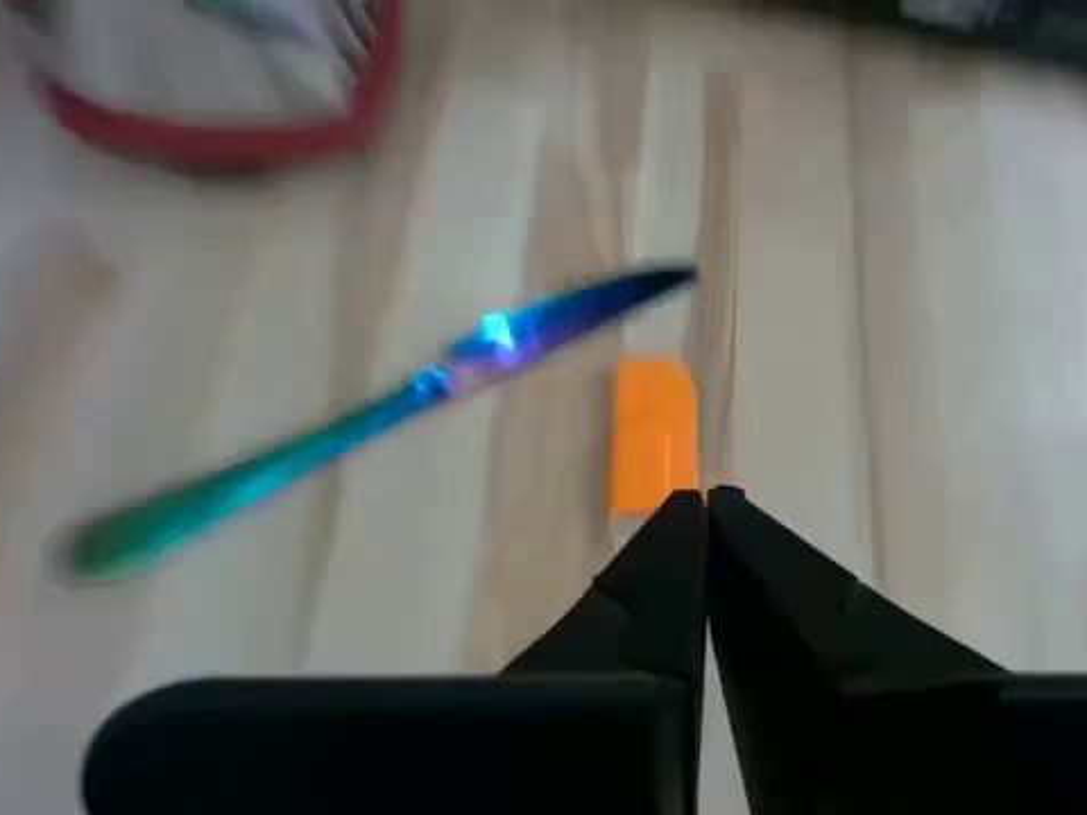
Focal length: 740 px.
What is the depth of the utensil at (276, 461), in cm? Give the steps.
True size ≈ 21.4 cm
Endpoints: (70, 569), (648, 267)
Size in pixels = √((648 − 70)² + (569 − 267)²) = 652 px
Depth = focal length × true size / size in pixels = 740 × 21.4 / 652 = 24.3 cm
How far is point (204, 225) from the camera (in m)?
0.266
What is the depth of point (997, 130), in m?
0.362
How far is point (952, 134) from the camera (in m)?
0.355
